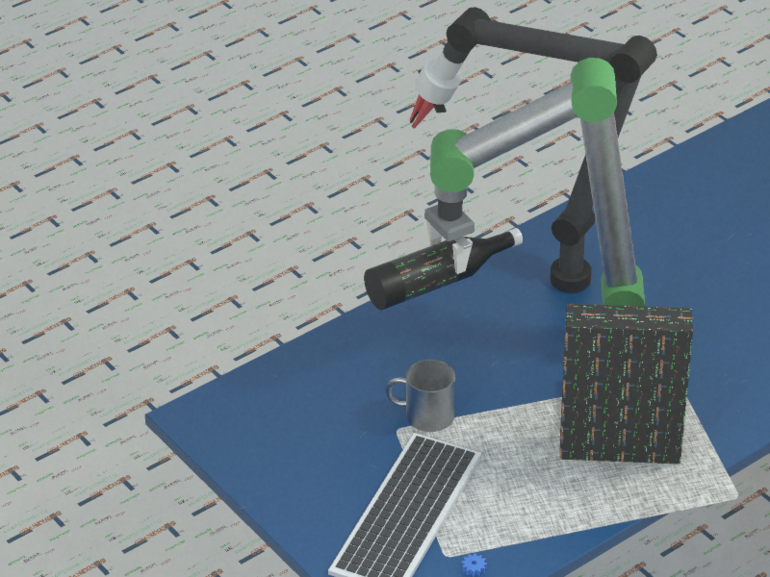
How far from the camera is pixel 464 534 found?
400.7 cm

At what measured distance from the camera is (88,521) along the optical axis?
517.7 cm

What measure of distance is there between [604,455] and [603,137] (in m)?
0.559

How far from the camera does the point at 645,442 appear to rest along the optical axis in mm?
4100

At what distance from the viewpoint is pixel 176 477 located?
5278 mm

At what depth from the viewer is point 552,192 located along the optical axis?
604.5cm

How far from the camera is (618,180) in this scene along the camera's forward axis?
406.6cm

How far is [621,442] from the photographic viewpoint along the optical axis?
410.4 cm

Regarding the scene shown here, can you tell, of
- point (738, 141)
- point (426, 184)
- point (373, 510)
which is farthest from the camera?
point (426, 184)

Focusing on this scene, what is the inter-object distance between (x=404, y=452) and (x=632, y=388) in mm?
419

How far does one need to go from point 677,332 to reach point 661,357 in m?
0.061

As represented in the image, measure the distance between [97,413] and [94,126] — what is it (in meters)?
1.114

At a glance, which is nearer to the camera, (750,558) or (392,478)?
(392,478)

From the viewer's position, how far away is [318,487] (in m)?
4.098

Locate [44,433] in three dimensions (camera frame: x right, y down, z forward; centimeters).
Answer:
(-77.2, 32.9, 539.2)

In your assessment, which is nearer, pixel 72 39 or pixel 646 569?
pixel 646 569

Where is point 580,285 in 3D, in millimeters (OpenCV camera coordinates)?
(369, -6, 4471)
